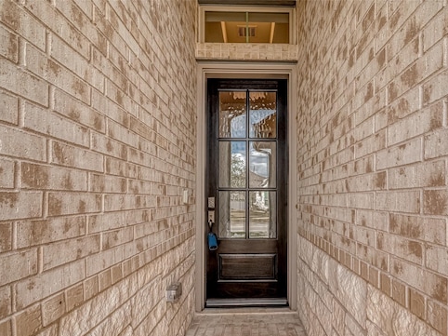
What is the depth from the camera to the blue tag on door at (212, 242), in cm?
328.7
